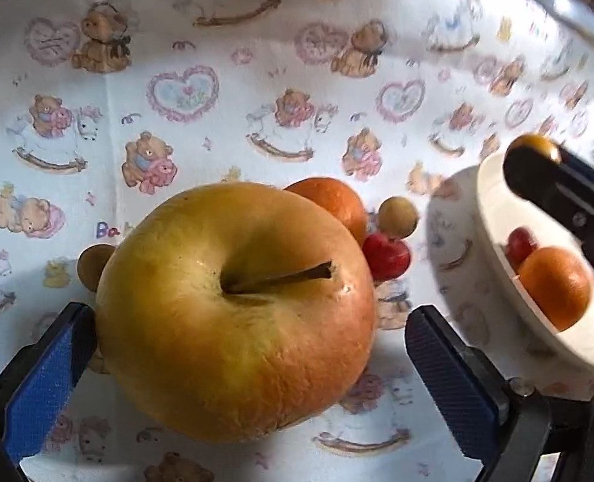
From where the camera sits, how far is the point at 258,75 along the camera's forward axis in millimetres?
170

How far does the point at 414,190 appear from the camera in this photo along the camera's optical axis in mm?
241

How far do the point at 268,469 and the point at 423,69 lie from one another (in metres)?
0.222

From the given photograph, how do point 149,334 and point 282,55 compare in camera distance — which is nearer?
point 149,334

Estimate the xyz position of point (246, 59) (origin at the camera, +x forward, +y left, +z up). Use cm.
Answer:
(16.0, 2.3, 8.7)

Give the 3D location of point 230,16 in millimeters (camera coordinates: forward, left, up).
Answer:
(138, 27, 99)

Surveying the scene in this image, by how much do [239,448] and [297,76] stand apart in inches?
6.89

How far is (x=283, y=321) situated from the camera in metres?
0.087

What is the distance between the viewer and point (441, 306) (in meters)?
0.187

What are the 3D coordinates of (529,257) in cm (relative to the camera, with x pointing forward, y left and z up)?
(18.2, -13.5, -1.3)

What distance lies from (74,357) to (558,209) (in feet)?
0.530

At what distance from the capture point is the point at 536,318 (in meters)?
0.160

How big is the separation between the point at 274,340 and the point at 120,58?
0.461 feet

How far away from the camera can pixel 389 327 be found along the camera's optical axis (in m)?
0.173

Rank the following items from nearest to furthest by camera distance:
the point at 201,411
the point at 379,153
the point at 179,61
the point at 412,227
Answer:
the point at 201,411, the point at 179,61, the point at 412,227, the point at 379,153

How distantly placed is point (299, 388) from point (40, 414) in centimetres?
6.4

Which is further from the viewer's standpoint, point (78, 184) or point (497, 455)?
point (78, 184)

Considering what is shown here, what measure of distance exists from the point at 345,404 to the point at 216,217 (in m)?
0.099

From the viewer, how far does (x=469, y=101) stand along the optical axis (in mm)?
228

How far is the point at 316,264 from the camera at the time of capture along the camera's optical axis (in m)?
0.097

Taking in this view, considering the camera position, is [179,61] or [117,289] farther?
[179,61]

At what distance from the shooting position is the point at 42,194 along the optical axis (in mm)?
163

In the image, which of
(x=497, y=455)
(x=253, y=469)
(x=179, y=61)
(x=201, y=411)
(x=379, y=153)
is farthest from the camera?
(x=379, y=153)
